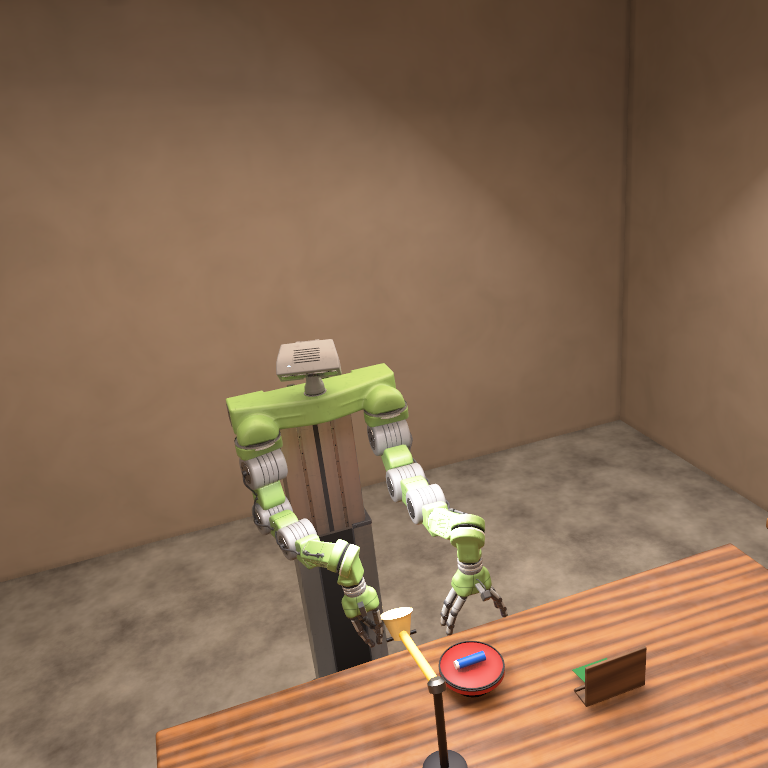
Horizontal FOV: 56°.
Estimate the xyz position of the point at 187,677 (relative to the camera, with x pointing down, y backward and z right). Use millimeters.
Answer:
(1334, -3284, -893)

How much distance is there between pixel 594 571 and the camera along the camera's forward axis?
3671 millimetres

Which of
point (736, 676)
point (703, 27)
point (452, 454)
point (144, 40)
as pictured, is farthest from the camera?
point (452, 454)

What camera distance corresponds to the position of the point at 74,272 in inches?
145.19

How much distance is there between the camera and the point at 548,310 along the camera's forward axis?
15.325 feet

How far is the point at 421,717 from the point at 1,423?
294.2 centimetres

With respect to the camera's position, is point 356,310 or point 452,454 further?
point 452,454

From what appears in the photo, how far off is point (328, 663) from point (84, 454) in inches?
82.57

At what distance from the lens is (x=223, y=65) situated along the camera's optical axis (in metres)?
3.585

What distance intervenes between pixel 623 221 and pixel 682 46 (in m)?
1.088

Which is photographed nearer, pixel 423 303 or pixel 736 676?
pixel 736 676

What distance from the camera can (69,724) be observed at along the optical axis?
310.1 cm

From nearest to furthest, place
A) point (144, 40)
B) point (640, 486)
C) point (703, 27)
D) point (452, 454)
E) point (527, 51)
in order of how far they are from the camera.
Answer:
point (144, 40)
point (703, 27)
point (527, 51)
point (640, 486)
point (452, 454)

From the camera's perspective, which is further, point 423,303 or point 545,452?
point 545,452

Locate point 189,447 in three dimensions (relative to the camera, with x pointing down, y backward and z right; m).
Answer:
(0.370, -4.204, -1.132)

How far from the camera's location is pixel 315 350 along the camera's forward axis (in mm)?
2062

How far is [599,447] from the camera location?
15.854 ft

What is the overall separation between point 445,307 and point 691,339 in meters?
1.464

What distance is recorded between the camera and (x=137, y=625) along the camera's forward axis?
3650 millimetres

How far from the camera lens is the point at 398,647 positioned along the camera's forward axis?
3.321 m

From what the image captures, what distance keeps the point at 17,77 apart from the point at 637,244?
355.1cm

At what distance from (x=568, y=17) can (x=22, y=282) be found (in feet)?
10.744

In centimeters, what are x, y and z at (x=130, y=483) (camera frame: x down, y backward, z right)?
(57.3, -416.3, -146.1)
